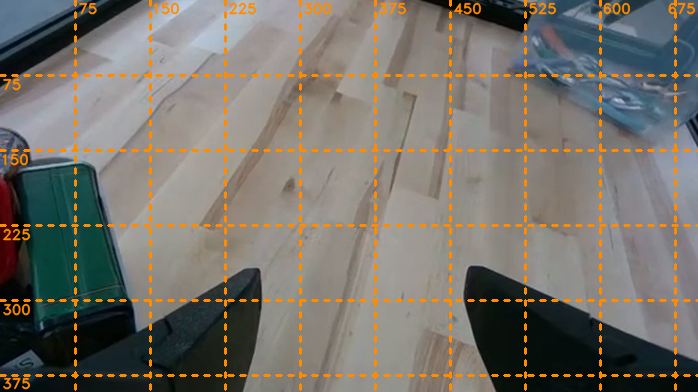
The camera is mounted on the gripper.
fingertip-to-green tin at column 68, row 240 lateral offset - Left: 110 millimeters
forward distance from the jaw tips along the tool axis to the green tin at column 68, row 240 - 42 millimeters
